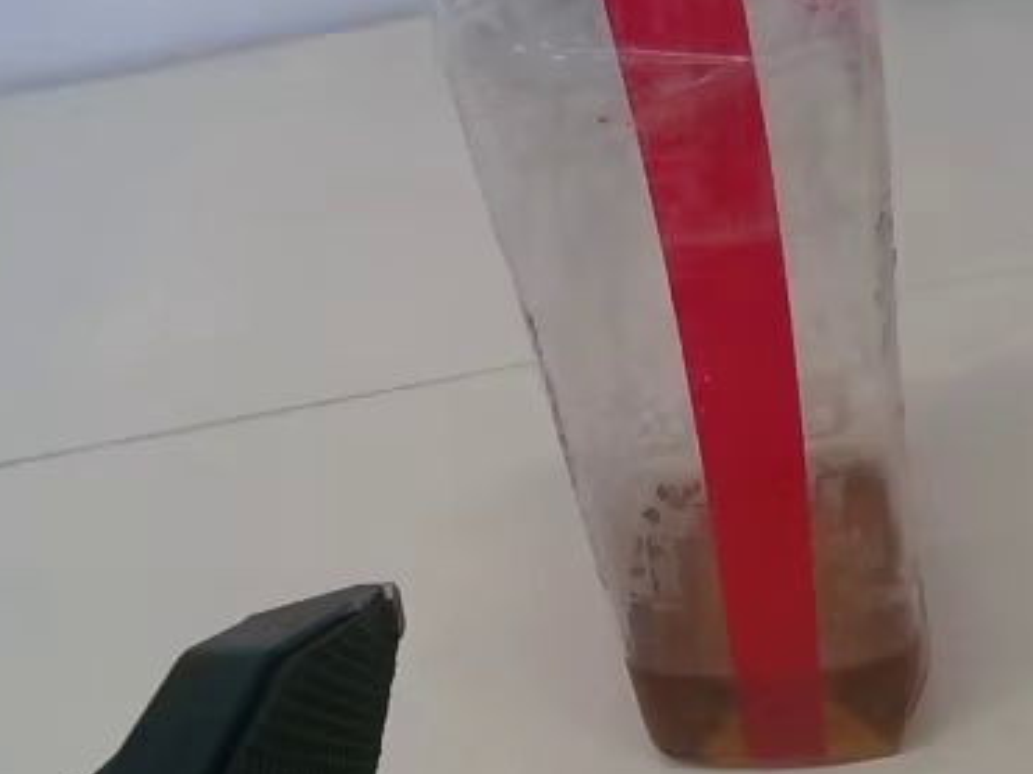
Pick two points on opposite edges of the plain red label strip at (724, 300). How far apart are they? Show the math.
True size ≈ 1.3 cm
Edge pixels: (676, 311), (787, 288)
Size in pixels = sqrt((787 - 676)^2 + (311 - 288)^2) = 113 px
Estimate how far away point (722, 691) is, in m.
0.160
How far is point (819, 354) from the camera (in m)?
0.133
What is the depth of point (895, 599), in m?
0.158
